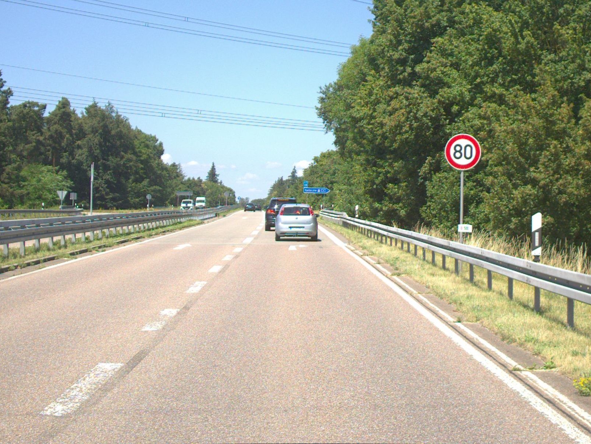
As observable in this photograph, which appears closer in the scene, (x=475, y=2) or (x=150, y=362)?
(x=150, y=362)

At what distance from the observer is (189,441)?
318 inches

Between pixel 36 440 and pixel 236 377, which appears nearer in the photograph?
pixel 36 440

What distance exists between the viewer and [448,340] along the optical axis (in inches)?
555

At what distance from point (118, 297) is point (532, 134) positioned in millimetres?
18953

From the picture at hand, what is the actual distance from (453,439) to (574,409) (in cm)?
165

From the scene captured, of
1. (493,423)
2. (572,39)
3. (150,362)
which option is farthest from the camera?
(572,39)

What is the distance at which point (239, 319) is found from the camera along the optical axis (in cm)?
1663

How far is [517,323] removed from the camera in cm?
1517

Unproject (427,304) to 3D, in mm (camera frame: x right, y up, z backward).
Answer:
(1998, -1230, -19076)

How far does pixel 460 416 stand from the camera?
9119 mm

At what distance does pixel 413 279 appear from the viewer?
82.0 feet

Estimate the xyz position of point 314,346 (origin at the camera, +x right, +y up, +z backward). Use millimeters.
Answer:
(208, -1315, -13530)

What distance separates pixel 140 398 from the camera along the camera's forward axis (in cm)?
991

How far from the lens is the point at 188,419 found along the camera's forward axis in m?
8.98

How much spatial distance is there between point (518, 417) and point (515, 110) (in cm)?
3287

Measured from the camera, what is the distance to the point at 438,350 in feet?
43.2

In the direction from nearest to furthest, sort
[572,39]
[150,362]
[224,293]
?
[150,362], [224,293], [572,39]

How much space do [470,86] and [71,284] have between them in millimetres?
23885

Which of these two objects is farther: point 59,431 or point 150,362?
point 150,362

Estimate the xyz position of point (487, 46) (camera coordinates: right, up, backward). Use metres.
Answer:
(6.81, 6.19, -44.79)

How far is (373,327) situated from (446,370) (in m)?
3.96

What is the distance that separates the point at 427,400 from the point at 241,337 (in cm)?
486
